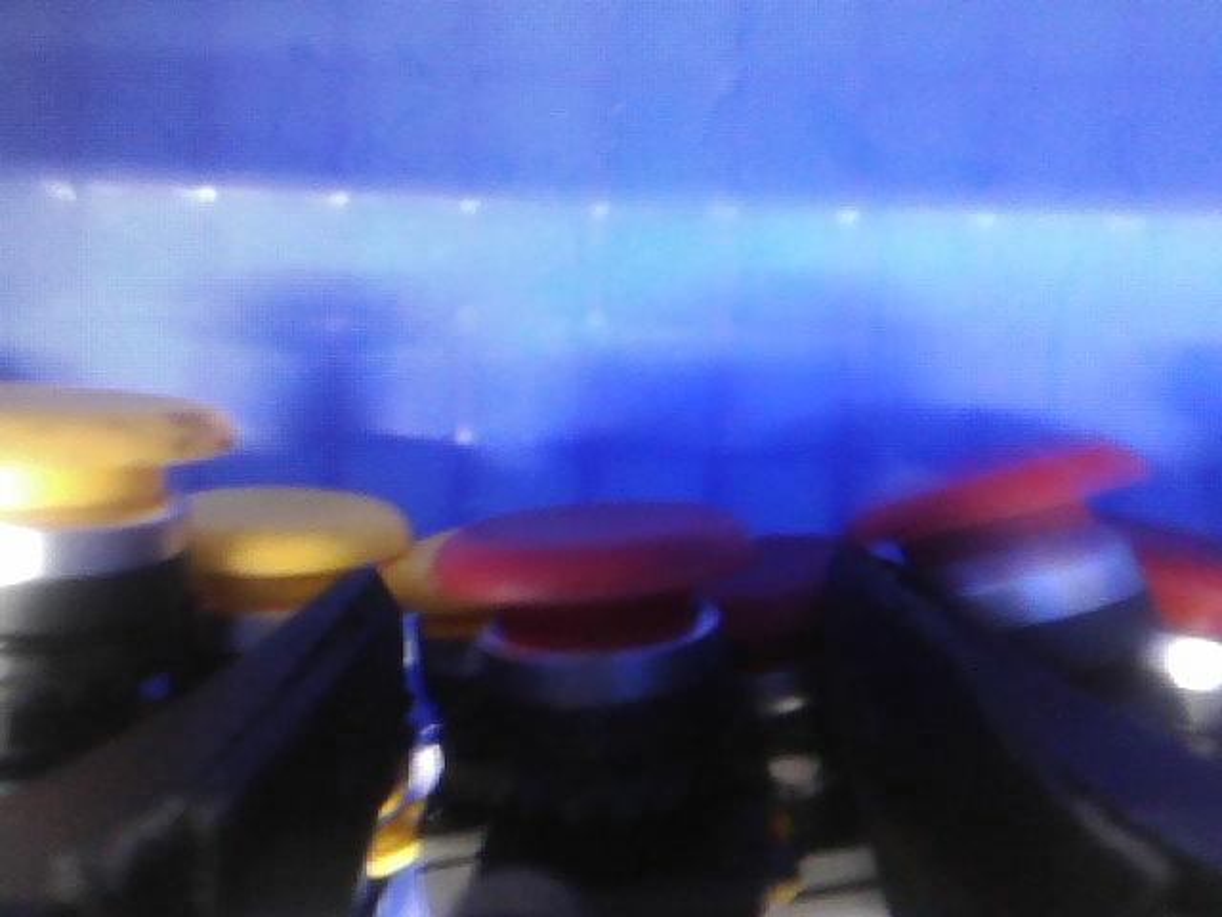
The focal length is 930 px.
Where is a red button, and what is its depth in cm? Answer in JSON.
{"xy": [583, 574], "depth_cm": 9.9}
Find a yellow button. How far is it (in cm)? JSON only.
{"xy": [270, 545], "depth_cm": 12.6}
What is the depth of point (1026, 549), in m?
0.110
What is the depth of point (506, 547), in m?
0.106
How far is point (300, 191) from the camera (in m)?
0.160
